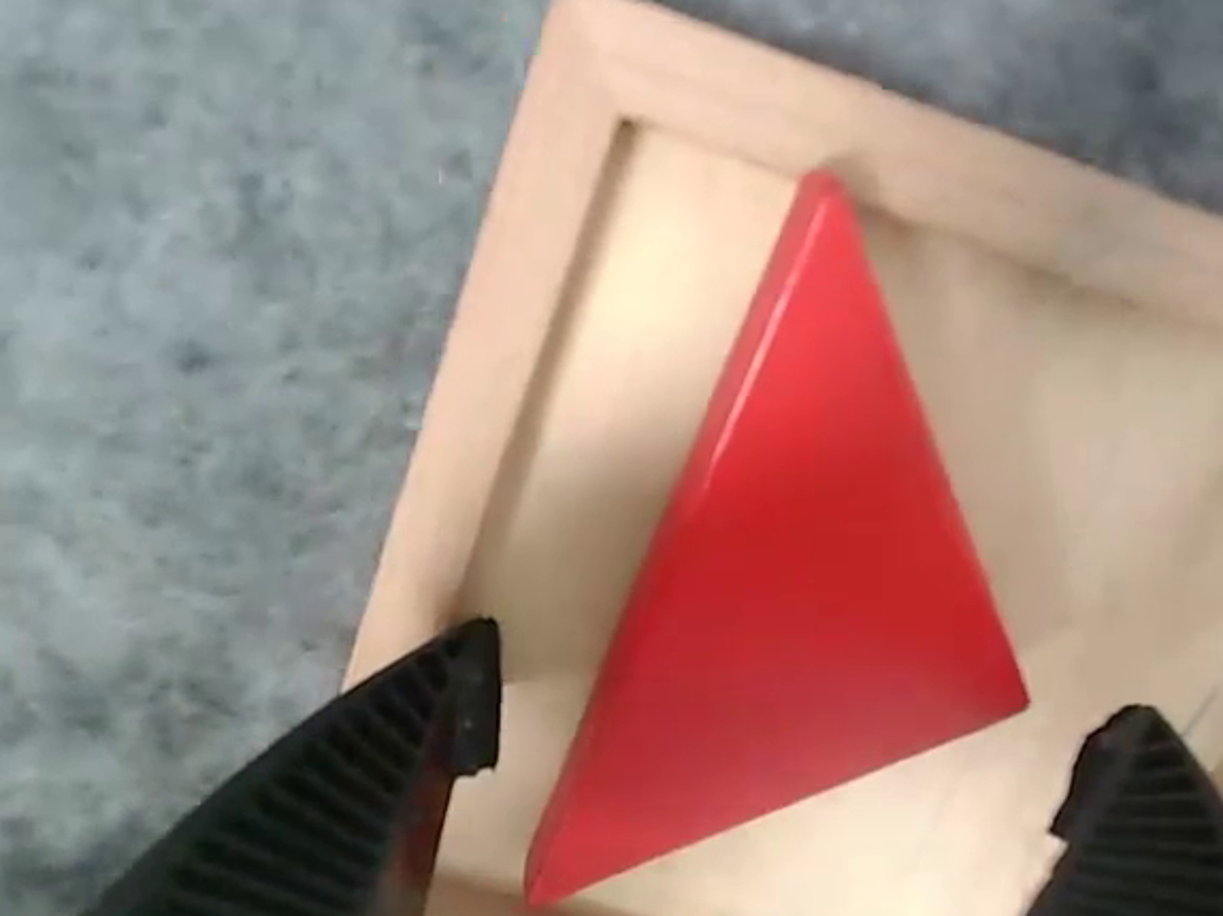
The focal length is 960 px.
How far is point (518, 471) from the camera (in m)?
0.118
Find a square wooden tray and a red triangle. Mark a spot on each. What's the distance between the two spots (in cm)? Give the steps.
Square wooden tray: pixel (501, 414), depth: about 11.3 cm
Red triangle: pixel (819, 606), depth: about 11.5 cm
Offset in the image plane: about 4.4 cm
Depth offset = 11.5 - 11.3 = 0.2 cm
Total distance = sqrt(offset in the image plane^2 + depth offset^2) = sqrt(4.4^2 + 0.2^2) = 4.4 cm
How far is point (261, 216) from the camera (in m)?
0.108
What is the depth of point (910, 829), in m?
0.136
